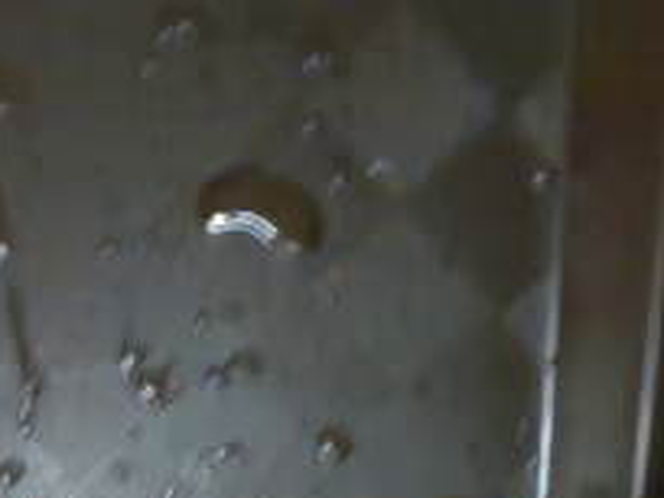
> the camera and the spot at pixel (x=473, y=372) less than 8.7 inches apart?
yes
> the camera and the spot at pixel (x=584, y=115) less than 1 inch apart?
no
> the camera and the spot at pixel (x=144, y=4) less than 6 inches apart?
yes
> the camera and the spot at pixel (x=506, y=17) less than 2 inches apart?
no
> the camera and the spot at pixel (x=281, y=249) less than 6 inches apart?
yes
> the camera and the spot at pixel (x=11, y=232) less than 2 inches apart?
no
